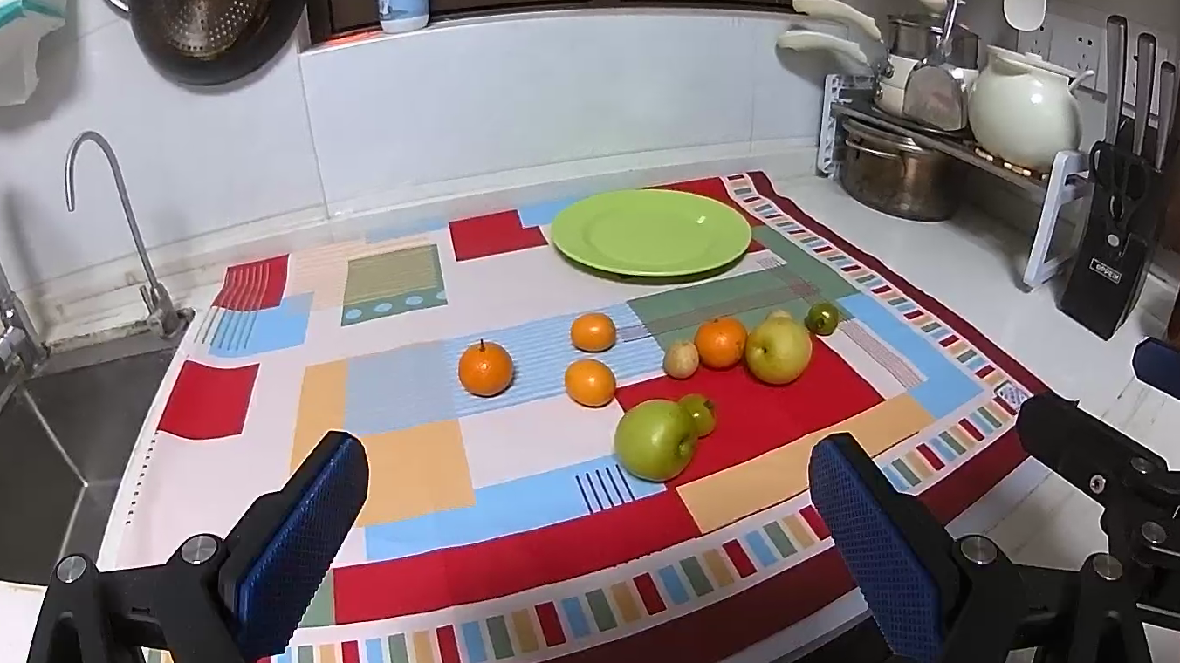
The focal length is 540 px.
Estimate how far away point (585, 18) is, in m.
0.595
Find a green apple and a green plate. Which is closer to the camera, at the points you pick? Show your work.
Green apple: pixel (655, 437), depth ≈ 29.6 cm
Green plate: pixel (649, 232), depth ≈ 61.2 cm
Comparison: 29.6 < 61.2
Closer to the camera: green apple
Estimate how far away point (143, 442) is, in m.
0.319
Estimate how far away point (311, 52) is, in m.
0.509
